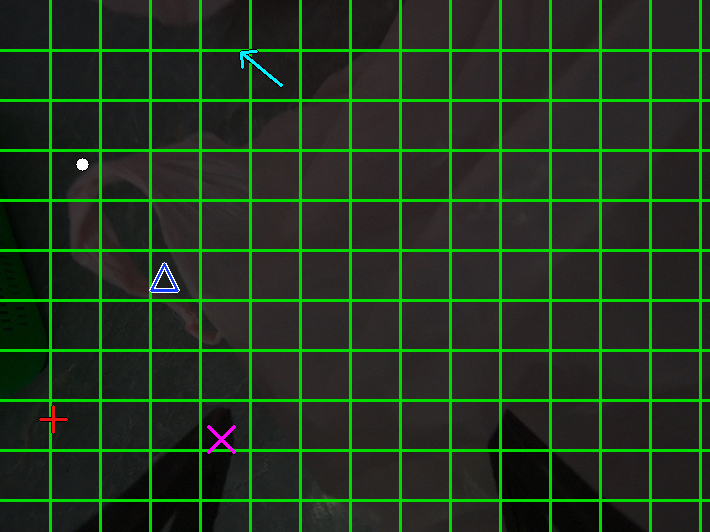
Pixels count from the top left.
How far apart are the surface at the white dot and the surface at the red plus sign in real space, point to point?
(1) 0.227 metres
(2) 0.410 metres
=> 1
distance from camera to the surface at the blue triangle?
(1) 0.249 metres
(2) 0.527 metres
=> 1
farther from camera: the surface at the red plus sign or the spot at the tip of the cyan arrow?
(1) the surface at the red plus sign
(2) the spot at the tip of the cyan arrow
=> 1
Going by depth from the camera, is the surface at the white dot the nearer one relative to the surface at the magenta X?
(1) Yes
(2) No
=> 2
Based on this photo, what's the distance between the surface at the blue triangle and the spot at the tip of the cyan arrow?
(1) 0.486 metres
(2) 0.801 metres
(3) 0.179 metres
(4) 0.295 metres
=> 3
